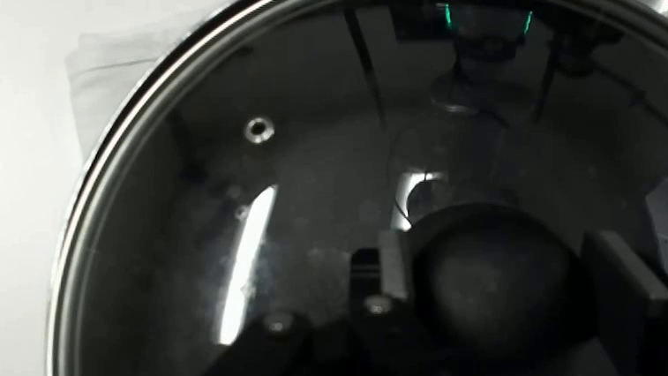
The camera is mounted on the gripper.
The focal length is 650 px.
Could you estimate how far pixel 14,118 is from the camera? It's 12.8 inches away.
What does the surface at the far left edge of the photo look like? A plain white surface
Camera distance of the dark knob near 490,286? Estimated at 6.1 inches.
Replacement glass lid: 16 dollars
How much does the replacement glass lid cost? 16 dollars
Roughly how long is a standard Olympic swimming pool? An Olympic swimming pool is 50 metres long.
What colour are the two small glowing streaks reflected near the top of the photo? Green
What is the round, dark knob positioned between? The gripper's two fingers
